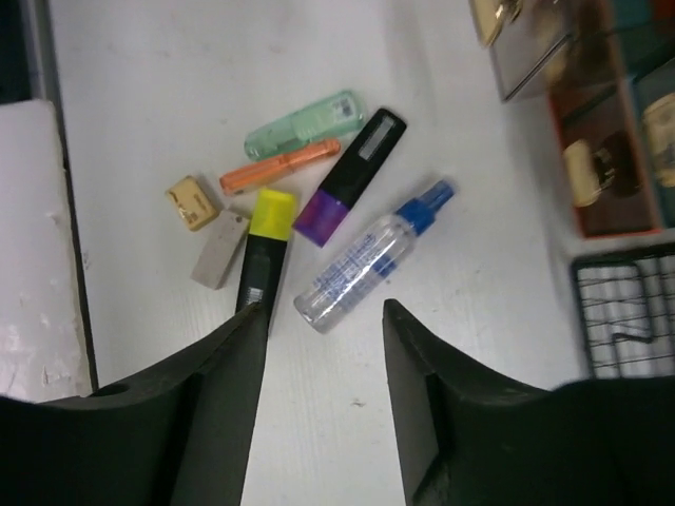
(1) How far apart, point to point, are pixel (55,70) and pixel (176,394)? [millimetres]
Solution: 337
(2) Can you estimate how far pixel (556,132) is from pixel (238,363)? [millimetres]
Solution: 279
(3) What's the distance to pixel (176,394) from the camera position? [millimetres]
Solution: 71
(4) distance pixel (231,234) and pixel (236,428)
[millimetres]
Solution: 196
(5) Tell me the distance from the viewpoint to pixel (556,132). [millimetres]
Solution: 289
